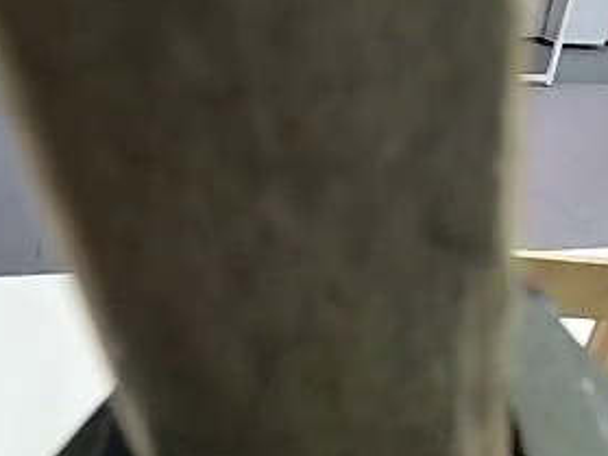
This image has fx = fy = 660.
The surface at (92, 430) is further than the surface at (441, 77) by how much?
Approx. 22 millimetres.
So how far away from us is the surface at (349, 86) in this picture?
Approx. 44 millimetres.
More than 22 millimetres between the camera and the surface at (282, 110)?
Yes.
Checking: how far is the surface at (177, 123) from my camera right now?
Approx. 44 millimetres.
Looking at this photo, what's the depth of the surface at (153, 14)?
Approx. 42 millimetres.
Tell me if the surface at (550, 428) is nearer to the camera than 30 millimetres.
No.
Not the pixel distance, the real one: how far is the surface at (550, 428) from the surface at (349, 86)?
Approx. 38 millimetres.
